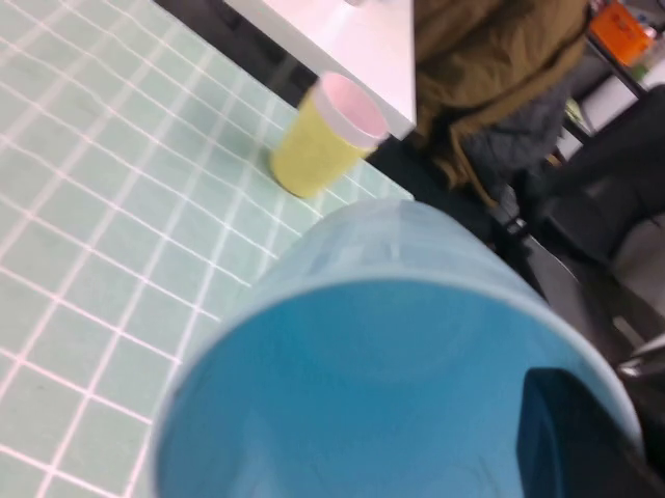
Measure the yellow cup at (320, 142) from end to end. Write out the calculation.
True size ≈ 11.7 cm
Edges: (282, 185), (366, 93)
Size in the image = √((366 - 282)² + (185 - 93)²) = 125 px
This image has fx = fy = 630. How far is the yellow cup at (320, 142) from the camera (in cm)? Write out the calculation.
Distance from the camera = focal length · true size / size in the image = 630 · 11.7 / 125 = 59.0 cm
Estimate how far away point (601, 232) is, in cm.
262.6
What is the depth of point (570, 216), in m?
2.437
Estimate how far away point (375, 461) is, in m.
0.166
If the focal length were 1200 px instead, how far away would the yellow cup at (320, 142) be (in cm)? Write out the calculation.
Distance from the camera = focal length · true size / size in the image = 1200 · 11.7 / 125 = 112.3 cm
